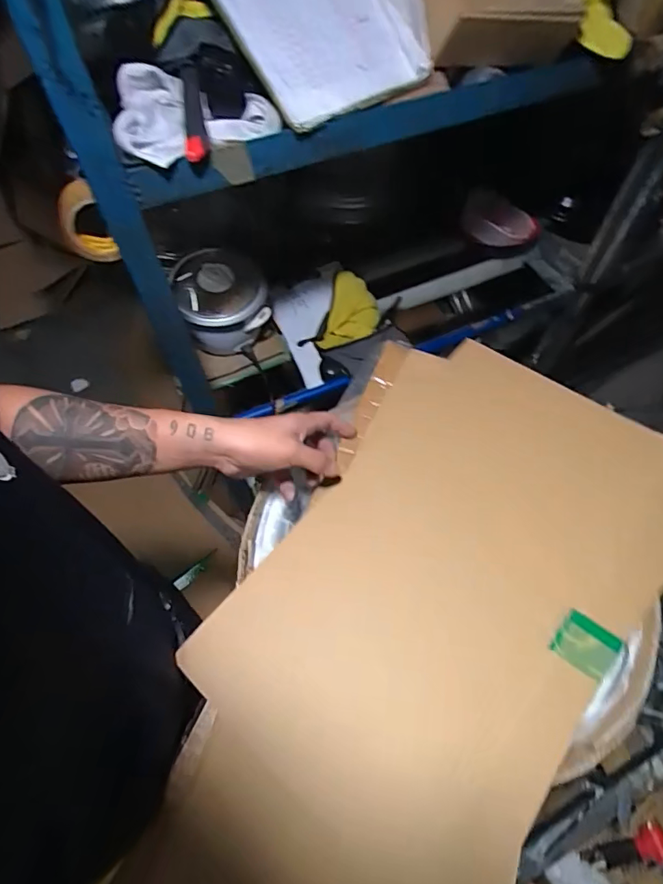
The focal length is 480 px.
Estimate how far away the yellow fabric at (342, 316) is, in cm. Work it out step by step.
Edges: (353, 272), (320, 351)
Actual size: about 19.7 cm
Size in the image = sqrt((353 - 320)^2 + (351 - 272)^2) = 86 px
Distance from the camera = focal length * actual size / size in the image = 480 * 19.7 / 86 = 110.0 cm
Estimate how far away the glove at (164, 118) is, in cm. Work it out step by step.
Edges: (116, 83), (282, 129)
Actual size: about 20.4 cm
Size in the image = sqrt((282 - 116)^2 + (129 - 83)^2) = 172 px
Distance from the camera = focal length * actual size / size in the image = 480 * 20.4 / 172 = 56.9 cm
